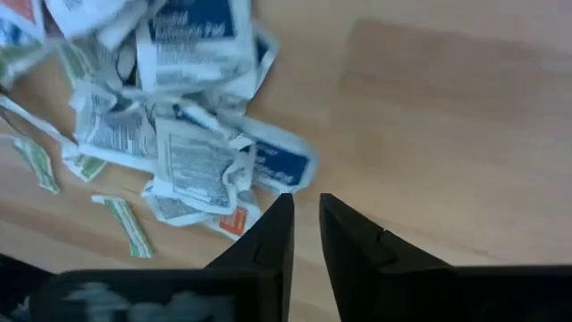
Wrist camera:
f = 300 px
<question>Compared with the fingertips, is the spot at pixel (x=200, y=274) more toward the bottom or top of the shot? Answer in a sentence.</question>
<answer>The spot at pixel (x=200, y=274) is nearer the bottom of the shot than the fingertips.</answer>
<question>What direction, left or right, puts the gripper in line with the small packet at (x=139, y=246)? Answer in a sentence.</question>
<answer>To center on the small packet at (x=139, y=246), the arm must translate left.</answer>
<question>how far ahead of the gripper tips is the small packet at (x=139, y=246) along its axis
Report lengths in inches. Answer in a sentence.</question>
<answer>The small packet at (x=139, y=246) lies ahead of the gripper tips, along the gripper axis, by 3.3in.</answer>
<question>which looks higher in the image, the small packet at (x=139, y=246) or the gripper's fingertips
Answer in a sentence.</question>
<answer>In the image, the gripper's fingertips appear higher than the small packet at (x=139, y=246).</answer>
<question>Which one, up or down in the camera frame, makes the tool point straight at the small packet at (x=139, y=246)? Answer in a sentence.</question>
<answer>As shown by the wrist cam, the gripper reaches the small packet at (x=139, y=246) in aim by moving down.</answer>
